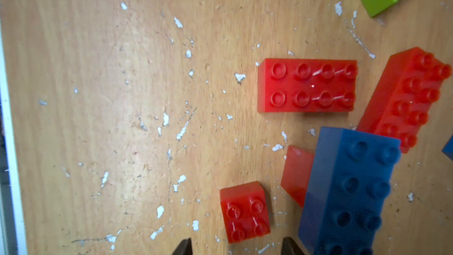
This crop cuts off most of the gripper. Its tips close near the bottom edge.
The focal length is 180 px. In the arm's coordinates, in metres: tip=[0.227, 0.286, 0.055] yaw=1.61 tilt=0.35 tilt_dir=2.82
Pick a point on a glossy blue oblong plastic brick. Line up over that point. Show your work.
Glossy blue oblong plastic brick: pixel (356, 158)
Spot straight below the gripper: (228, 220)
Gap right in the picture ≈ 0.056 m
Gap up in the picture ≈ 0.047 m
Picture right, in the arm's axes = (cos(yaw), sin(yaw)) = (cos(1.61), sin(1.61)) = (-0.039, 0.999)
Picture up, in the arm's axes = (-sin(yaw), cos(yaw)) = (-0.999, -0.039)
Move = gap right × picture right + gap up × picture up = 0.056 × (-0.039, 0.999) + 0.047 × (-0.999, -0.039) = (-0.049, 0.054) m
Target = tip + move = (0.227, 0.286) + (-0.049, 0.054) = (0.178, 0.340) m
Length of the move = √((-0.049)² + 0.054²) = 0.073 m
Lined up to begin with (within 0.02 m)? 0.073 ≥ 0.02, so no
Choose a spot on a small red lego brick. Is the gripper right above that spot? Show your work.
Small red lego brick: pixel (299, 85)
Spot straight below the gripper: (228, 220)
Gap right in the picture ≈ 0.046 m
Gap up in the picture ≈ 0.083 m
Picture right, in the arm's axes = (cos(yaw), sin(yaw)) = (cos(1.61), sin(1.61)) = (-0.039, 0.999)
Picture up, in the arm's axes = (-sin(yaw), cos(yaw)) = (-0.999, -0.039)
Move = gap right × picture right + gap up × picture up = 0.046 × (-0.039, 0.999) + 0.083 × (-0.999, -0.039) = (-0.085, 0.043) m
Target = tip + move = (0.227, 0.286) + (-0.085, 0.043) = (0.142, 0.329) m
Length of the move = √((-0.085)² + 0.043²) = 0.095 m
Lined up (within 0.02 m)? 0.095 ≥ 0.02, so no
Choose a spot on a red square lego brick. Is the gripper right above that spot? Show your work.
Red square lego brick: pixel (406, 93)
Spot straight below the gripper: (228, 220)
Gap right in the picture ≈ 0.125 m
Gap up in the picture ≈ 0.080 m
Picture right, in the arm's axes = (cos(yaw), sin(yaw)) = (cos(1.61), sin(1.61)) = (-0.039, 0.999)
Picture up, in the arm's axes = (-sin(yaw), cos(yaw)) = (-0.999, -0.039)
Move = gap right × picture right + gap up × picture up = 0.125 × (-0.039, 0.999) + 0.080 × (-0.999, -0.039) = (-0.085, 0.122) m
Target = tip + move = (0.227, 0.286) + (-0.085, 0.122) = (0.142, 0.408) m
Length of the move = √((-0.085)² + 0.122²) = 0.149 m
Lined up (within 0.02 m)? 0.149 ≥ 0.02, so no
